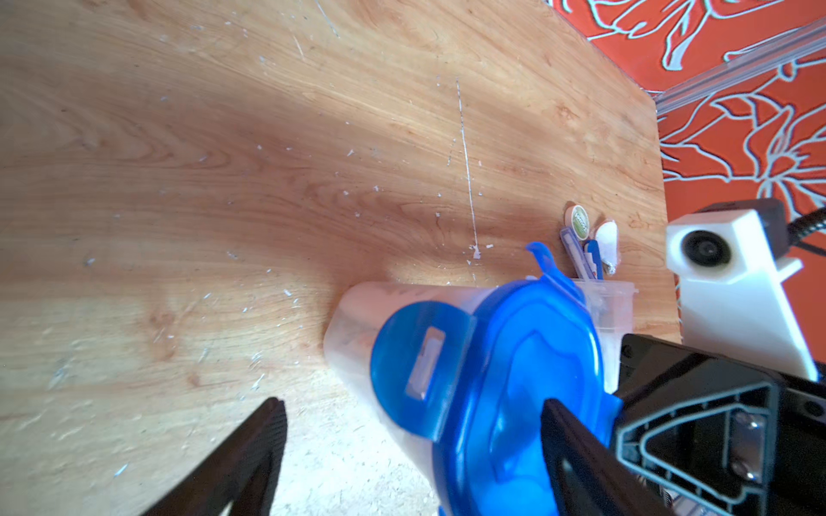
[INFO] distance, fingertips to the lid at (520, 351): 4.0 centimeters.
